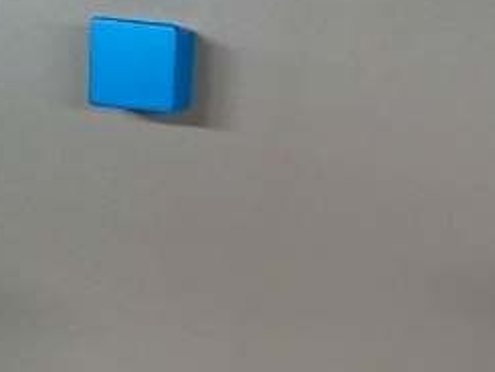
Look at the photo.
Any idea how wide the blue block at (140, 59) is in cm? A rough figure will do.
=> 6 centimeters
